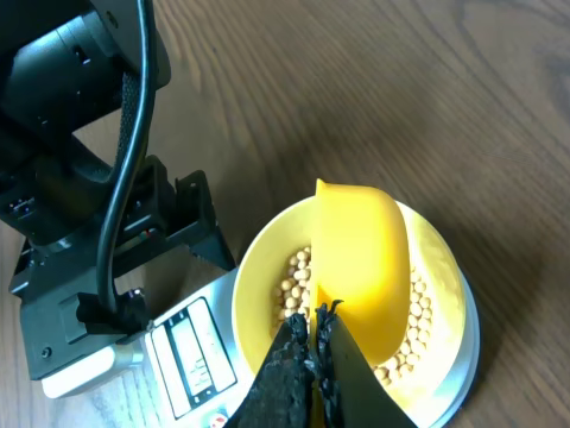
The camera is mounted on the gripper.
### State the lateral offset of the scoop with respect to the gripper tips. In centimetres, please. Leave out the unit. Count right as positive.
2

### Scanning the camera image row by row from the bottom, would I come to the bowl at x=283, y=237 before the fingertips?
No

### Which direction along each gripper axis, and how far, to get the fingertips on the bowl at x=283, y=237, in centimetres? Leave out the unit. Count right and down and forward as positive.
[-1, 4, 13]

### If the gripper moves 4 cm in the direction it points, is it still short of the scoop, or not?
No

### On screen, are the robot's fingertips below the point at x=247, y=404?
No

